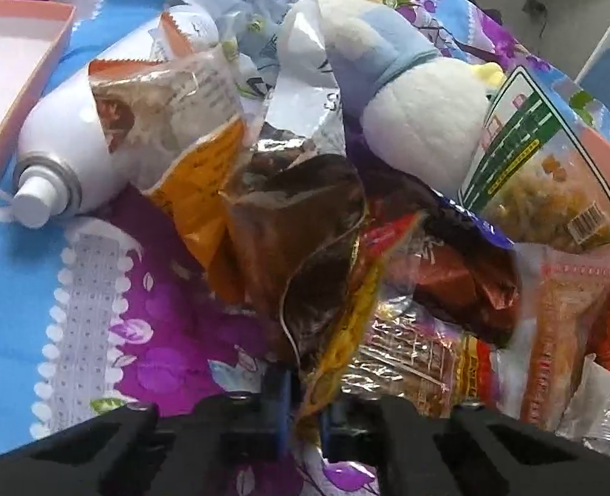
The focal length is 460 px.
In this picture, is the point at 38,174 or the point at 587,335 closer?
the point at 38,174

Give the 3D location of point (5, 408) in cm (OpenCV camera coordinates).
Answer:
(-9.5, 4.9, 11.5)

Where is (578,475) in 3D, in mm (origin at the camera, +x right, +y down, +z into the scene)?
(46, 38, 59)

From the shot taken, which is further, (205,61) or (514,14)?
(514,14)

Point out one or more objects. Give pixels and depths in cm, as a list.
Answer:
- flowered bed cover (185, 324): 17.1 cm

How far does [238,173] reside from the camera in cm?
14.3

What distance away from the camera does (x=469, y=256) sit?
220 mm

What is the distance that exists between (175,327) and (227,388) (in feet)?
0.104

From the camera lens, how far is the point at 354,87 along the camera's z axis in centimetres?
31.2

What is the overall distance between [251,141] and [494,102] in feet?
0.598

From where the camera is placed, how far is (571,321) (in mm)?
198

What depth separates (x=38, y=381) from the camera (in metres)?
0.128

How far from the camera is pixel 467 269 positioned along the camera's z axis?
220mm

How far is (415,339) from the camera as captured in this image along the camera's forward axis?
20.0cm

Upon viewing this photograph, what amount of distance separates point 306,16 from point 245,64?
0.186 meters

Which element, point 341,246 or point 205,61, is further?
point 205,61

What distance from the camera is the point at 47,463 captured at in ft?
0.205
